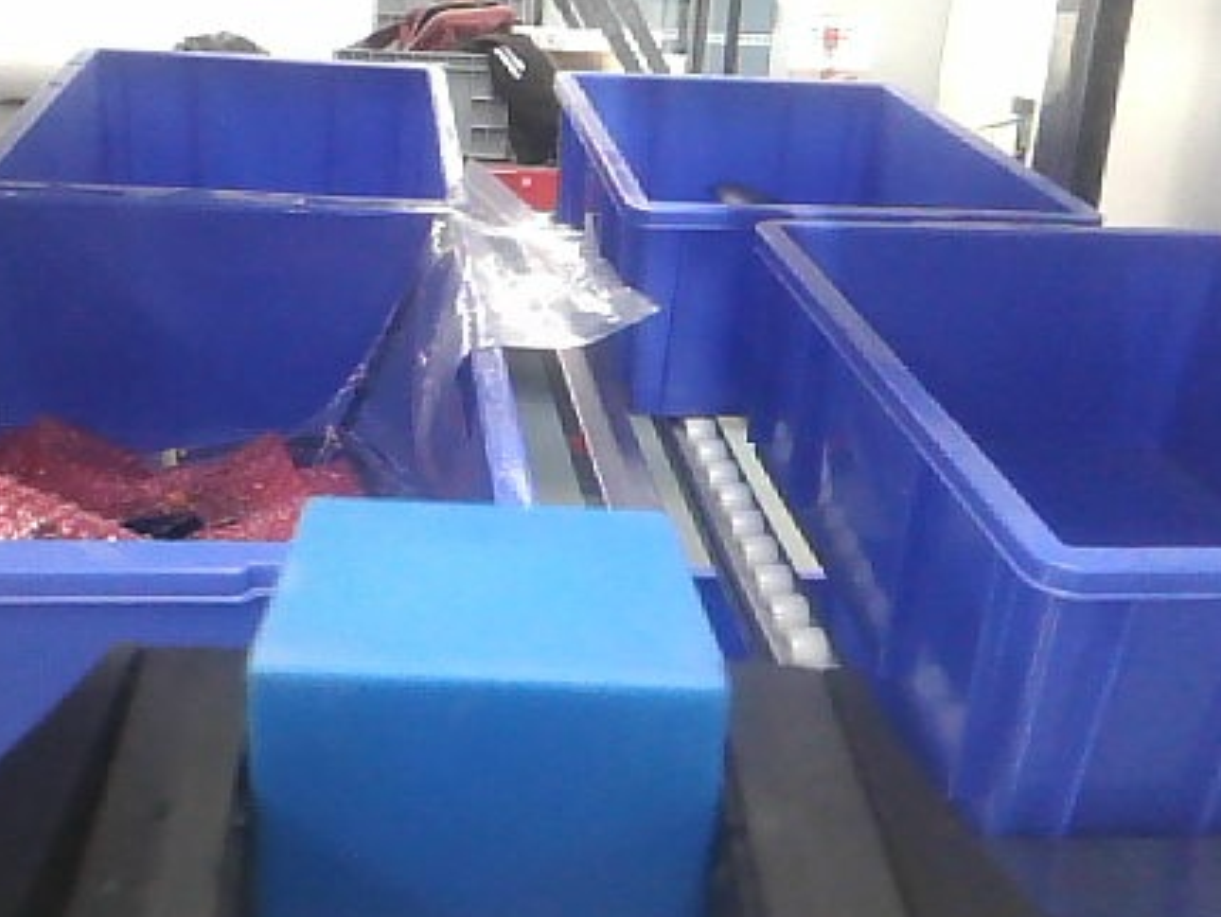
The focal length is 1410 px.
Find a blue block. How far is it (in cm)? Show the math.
Location: (492, 699)
Edges: (254, 778), (720, 787)
Size in pixels = √((720 − 254)² + (787 − 778)²) = 466 px
Real size ≈ 3.2 cm
Distance = focal length × real size ÷ size in pixels = 1410 × 3.2 ÷ 466 = 9.7 cm
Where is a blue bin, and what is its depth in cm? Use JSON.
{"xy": [1074, 458], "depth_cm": 101.0}
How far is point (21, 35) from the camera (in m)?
2.70
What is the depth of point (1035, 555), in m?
0.57
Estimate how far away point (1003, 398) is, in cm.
100.5
